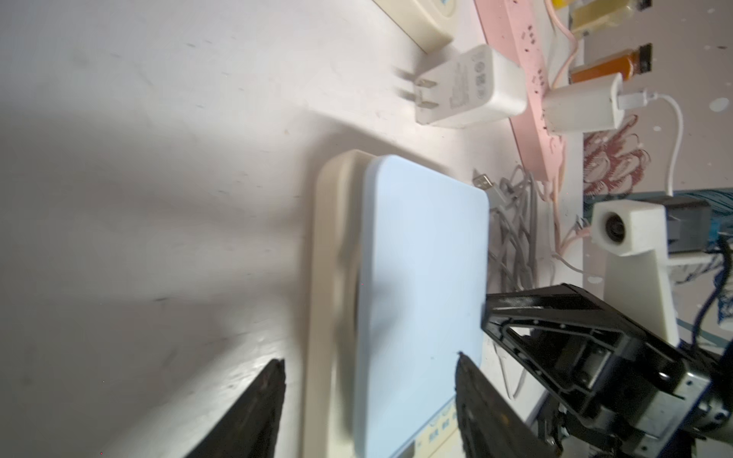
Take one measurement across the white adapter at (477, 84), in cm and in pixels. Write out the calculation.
Physical size ~ 7.1 cm
Edges: (415, 98), (524, 74)
Size in pixels = sqrt((524 - 415)**2 + (98 - 74)**2) = 112 px
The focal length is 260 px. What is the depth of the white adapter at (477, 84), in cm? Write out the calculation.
Depth = focal length * physical size / size in pixels = 260 * 7.1 / 112 = 16.5 cm
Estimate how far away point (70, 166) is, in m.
0.075
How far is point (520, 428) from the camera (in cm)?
6.2
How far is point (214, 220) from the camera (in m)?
0.099
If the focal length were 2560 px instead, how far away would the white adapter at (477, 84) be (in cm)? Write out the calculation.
Depth = focal length * physical size / size in pixels = 2560 * 7.1 / 112 = 162.3 cm
